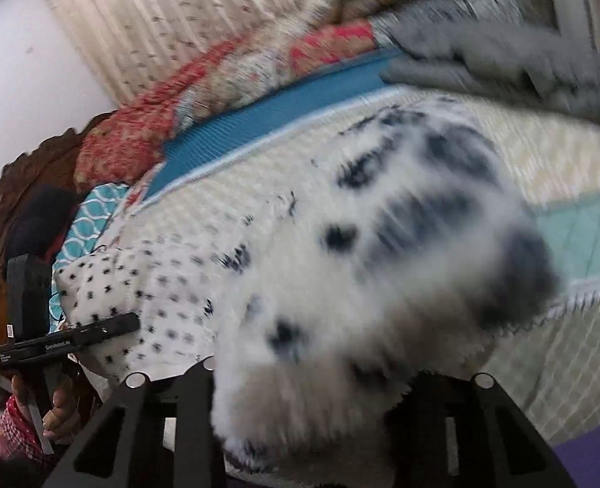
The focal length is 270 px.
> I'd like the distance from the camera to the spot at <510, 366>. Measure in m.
Approx. 0.12 m
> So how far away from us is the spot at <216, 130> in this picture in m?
Approx. 0.75 m
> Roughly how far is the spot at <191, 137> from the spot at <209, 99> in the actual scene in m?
Approx. 0.16 m
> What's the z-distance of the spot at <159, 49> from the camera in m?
Approx. 1.10 m
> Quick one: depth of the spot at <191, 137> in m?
Approx. 0.85 m
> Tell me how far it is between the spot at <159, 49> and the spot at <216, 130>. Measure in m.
Approx. 1.05 m
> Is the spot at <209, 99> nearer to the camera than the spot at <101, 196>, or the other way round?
The spot at <209, 99>
